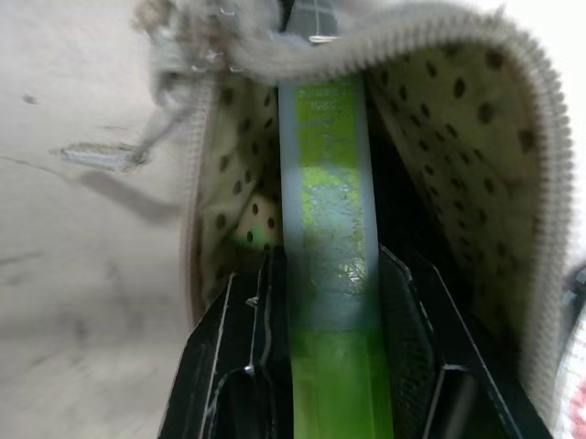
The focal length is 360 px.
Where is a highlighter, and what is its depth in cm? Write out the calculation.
Position in the image: (330, 274)
Edges: (287, 261), (377, 256)
Size in pixels = √((377 - 287)² + (261 - 256)²) = 90 px
True size ≈ 2.1 cm
Depth = focal length · true size / size in pixels = 360 · 2.1 / 90 = 8.4 cm
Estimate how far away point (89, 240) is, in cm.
12.2
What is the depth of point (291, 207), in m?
0.086
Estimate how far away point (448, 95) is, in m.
0.068
